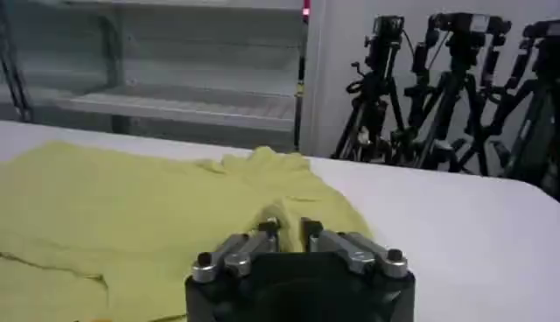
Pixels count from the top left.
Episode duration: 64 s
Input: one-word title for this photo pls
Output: Laundry
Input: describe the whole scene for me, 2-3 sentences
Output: A gripper is at a piece of yellow-green fabric spread on a white table. Behind the table there's a mostly empty metal shelving unit on the left and several black tripod-like stands against a pale wall on the right.
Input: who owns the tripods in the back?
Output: Can't tell from the photo.
Input: I need to know if the spot at [416, 38] is closer than 30 inches to the camera.
Output: No
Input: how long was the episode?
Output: 64 s
Input: Does the camera see the spot at [72, 139] from a shorter distance than the shirt @ [114, 210]?
Output: No
